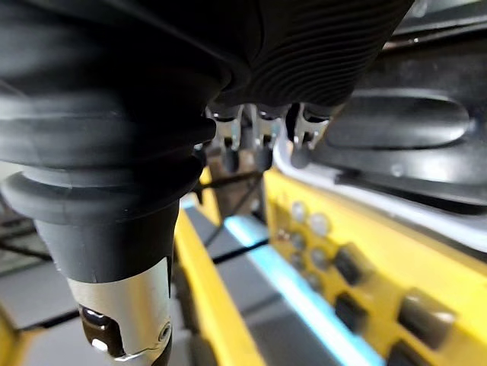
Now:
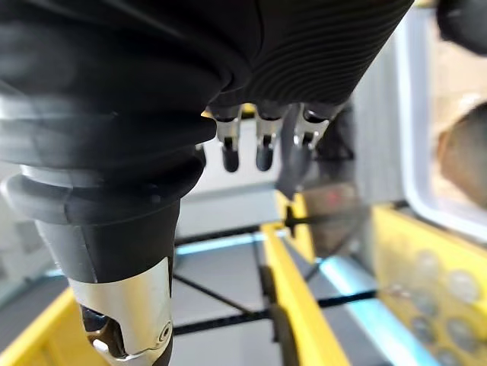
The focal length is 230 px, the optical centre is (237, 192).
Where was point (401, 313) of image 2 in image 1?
[284, 251]
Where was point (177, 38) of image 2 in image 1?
on the gripper
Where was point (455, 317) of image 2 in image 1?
[316, 247]
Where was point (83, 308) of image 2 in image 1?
on the gripper
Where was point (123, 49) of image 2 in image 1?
on the gripper
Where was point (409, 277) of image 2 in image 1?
[288, 223]
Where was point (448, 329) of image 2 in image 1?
[312, 257]
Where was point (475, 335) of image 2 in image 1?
[327, 257]
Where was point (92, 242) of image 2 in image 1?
on the gripper
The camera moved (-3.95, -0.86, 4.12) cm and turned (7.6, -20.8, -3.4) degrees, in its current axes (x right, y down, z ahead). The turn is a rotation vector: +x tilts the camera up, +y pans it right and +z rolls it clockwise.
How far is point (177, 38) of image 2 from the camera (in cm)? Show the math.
In image 1: it moves with the camera, so can't triangulate
Depth: about 4.8 cm
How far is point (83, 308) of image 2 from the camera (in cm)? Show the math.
In image 1: it moves with the camera, so can't triangulate
Depth: about 7.3 cm
